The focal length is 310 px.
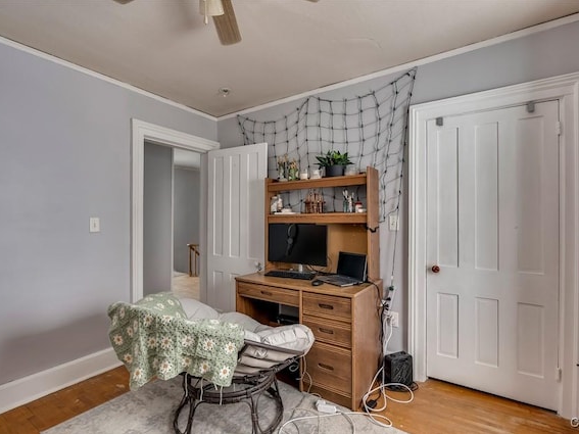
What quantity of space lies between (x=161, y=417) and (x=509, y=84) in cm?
308

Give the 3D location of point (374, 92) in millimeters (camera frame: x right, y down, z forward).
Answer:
(699, -1030, 2573)

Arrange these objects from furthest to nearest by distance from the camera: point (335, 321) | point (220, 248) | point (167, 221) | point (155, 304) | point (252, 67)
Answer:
1. point (167, 221)
2. point (220, 248)
3. point (252, 67)
4. point (335, 321)
5. point (155, 304)

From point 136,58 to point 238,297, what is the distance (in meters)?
1.99

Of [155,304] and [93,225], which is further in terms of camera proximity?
[93,225]

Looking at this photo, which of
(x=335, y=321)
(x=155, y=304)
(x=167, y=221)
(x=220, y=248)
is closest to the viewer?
(x=155, y=304)

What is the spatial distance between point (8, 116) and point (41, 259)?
99 cm

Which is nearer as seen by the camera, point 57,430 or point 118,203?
point 57,430

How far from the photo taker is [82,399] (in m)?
2.12

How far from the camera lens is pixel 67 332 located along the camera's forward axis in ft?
7.66

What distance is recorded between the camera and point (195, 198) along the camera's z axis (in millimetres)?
7361

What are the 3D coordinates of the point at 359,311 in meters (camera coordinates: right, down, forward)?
(0.46, 0.62, 2.02)

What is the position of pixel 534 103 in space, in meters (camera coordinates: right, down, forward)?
(1.55, -0.72, 1.98)

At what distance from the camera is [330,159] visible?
257cm

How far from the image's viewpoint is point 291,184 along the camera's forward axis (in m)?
2.73

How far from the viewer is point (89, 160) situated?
2.45m

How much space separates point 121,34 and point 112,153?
98cm

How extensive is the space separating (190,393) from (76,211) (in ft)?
5.44

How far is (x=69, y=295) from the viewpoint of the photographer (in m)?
2.34

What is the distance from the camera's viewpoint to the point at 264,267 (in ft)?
9.55

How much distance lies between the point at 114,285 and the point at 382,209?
2332mm

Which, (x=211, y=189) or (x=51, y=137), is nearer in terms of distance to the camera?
(x=51, y=137)

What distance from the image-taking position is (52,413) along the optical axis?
197cm
